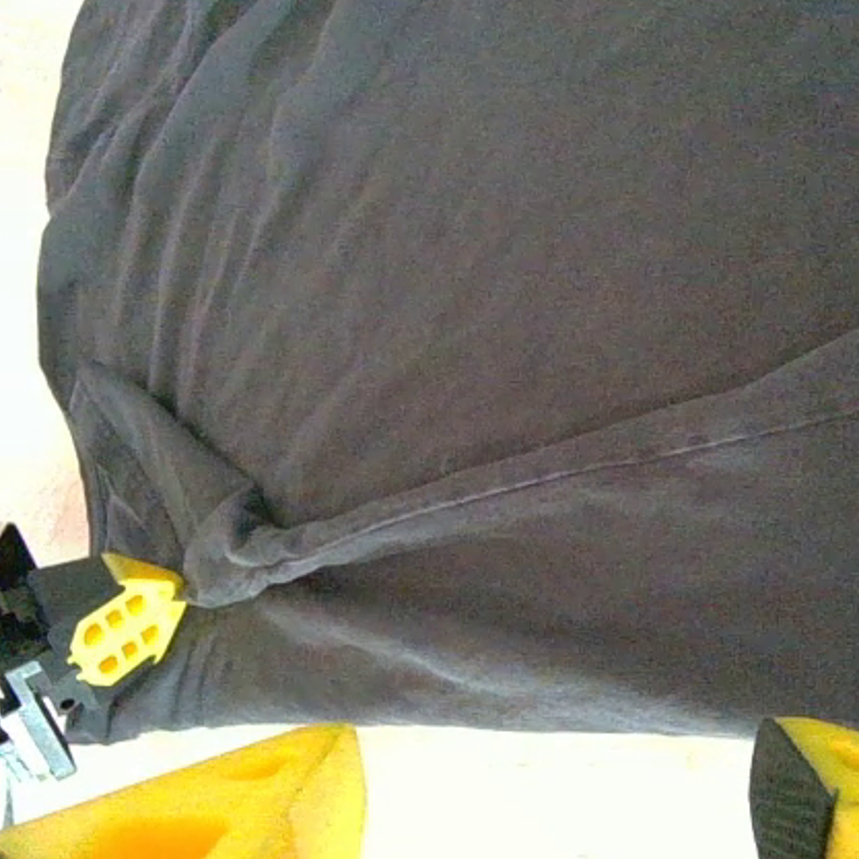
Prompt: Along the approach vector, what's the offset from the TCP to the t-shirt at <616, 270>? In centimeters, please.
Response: 19.0 cm.

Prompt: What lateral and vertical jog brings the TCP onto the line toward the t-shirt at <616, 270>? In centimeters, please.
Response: 2.1 cm to the right / 1.2 cm up.

